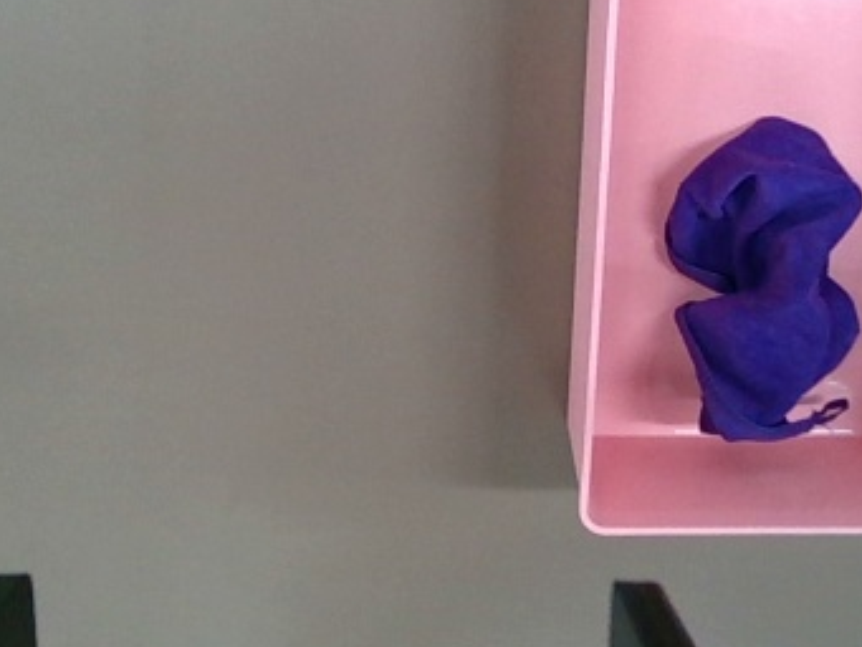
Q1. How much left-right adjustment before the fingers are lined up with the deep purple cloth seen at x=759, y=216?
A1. Right 8.4in

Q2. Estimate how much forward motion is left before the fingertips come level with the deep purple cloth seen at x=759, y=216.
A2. 14.8in

